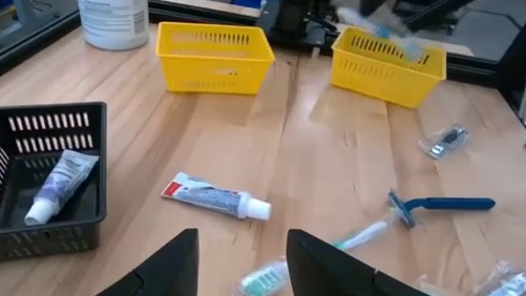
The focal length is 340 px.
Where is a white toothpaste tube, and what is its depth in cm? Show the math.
Position in the image: (186, 189)
Edges: (169, 183), (270, 212)
Size in the image = √((270 − 169)² + (212 − 183)²) = 105 px
Actual size ≈ 10.3 cm
Distance from the camera = focal length × actual size ÷ size in the image = 340 × 10.3 ÷ 105 = 33.4 cm
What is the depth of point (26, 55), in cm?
50.2
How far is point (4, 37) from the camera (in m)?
2.54
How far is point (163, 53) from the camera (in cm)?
47.2
